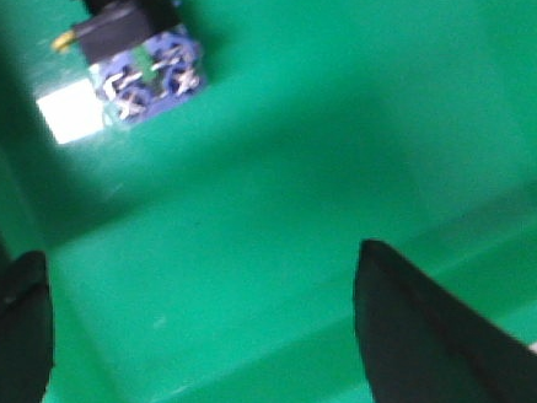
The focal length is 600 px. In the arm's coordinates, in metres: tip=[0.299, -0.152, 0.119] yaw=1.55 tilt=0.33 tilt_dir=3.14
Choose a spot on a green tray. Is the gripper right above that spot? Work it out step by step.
Green tray: pixel (390, 4)
Where the gripper would land: (213, 206)
Error right in the image ≈ 0.066 m
Error up in the image ≈ 0.073 m
Image right, in the arm's axes = (cos(yaw), sin(yaw)) = (cos(1.55), sin(1.55)) = (0.021, 1.000)
Image up, in the arm's axes = (-sin(yaw), cos(yaw)) = (-1.000, 0.021)
Move = error right * image right + error up * image up = 0.066 * (0.021, 1.000) + 0.073 * (-1.000, 0.021) = (-0.072, 0.068) m
Target = tip + move = (0.299, -0.152) + (-0.072, 0.068) = (0.227, -0.084) m
Distance to move = sqrt((-0.072)^2 + 0.068^2) = 0.099 m
Lined up (within 0.02 m)? 0.099 >= 0.02, so no
